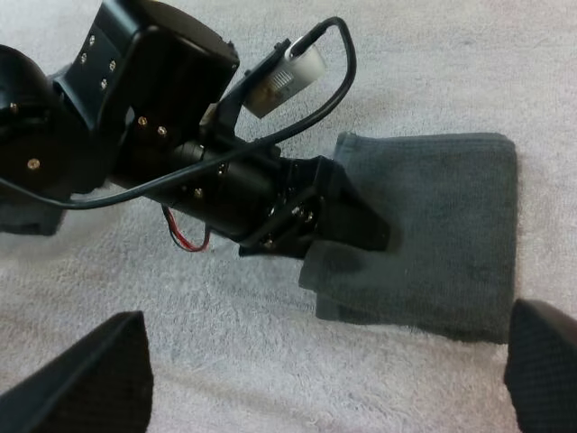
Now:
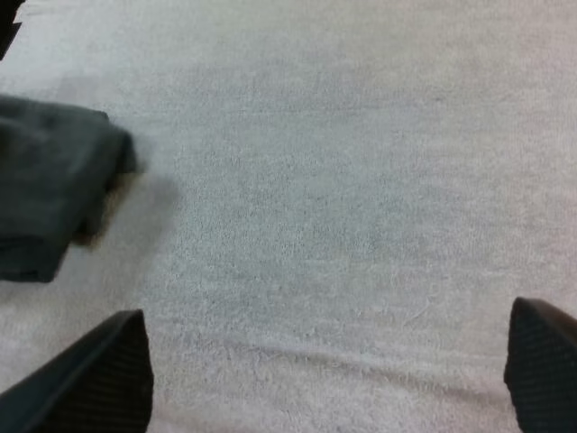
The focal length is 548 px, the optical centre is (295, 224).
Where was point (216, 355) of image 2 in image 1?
[224, 315]
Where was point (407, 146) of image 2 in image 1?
[430, 95]
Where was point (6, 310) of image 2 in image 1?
[8, 262]
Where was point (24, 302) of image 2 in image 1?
[26, 254]
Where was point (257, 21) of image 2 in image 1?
out of view
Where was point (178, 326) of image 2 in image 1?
[185, 283]
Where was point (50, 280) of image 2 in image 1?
[52, 231]
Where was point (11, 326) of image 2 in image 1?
[13, 278]
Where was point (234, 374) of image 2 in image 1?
[243, 335]
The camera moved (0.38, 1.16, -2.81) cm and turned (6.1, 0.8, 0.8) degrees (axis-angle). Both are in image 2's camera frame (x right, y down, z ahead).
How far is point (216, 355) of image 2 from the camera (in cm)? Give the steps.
Same point in image 1: (224, 315)
Lens distortion: small
Without the rotation = (224, 315) rotated by (-6.1, -0.8, -0.8) degrees = (216, 378)
Disparity in y = 378 - 355 = 23 px
Pixels from centre = 378 - 224 = 154 px
Depth = (focal length * move down - pixels from centre * move ahead) / disparity = (548 * 1.16 - 154 * (-2.81)) / 23 = (635.68 - (-432.74)) / 23 = 1068.42 / 23 = 46.5 cm
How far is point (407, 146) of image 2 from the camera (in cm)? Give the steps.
Same point in image 1: (430, 95)
Lens distortion: small
Without the rotation = (430, 95) rotated by (-6.1, -0.8, -0.8) degrees = (418, 154)
Disparity in x = 418 - 407 = 11 px
Pixels from centre = 418 - 295 = 123 px
Depth = (focal length * move right - pixels from centre * move ahead) / disparity = (548 * 0.38 - 123 * (-2.81)) / 11 = (208.24 - (-345.63)) / 11 = 553.87 / 11 = 50.4 cm
